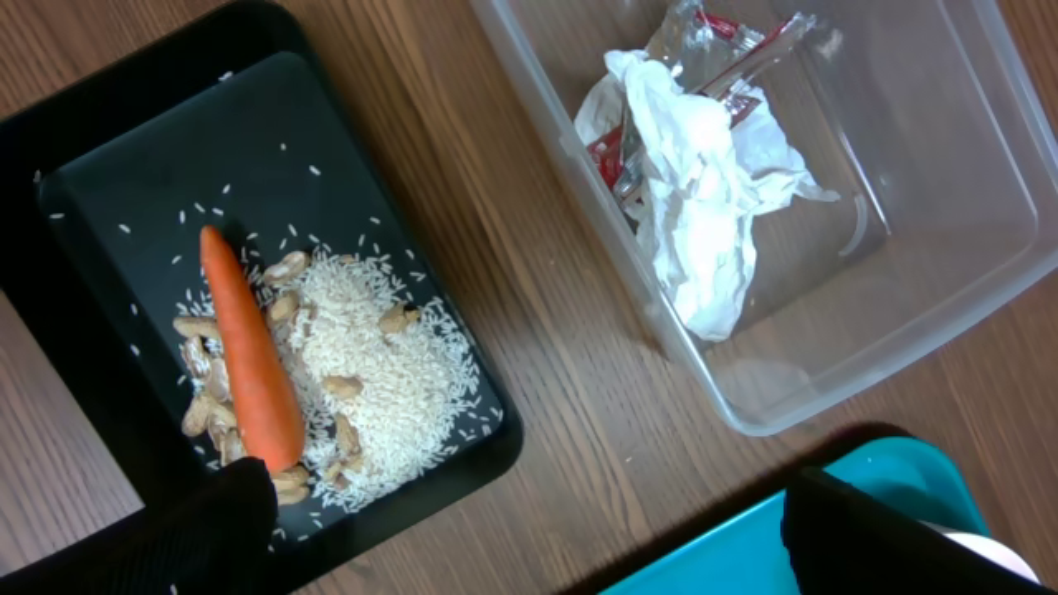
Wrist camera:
- length estimate for the carrot: 5.3 inches.
- napkins position in the image: <703, 184>
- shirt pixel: Not in view.
- black tray pixel: <134, 184>
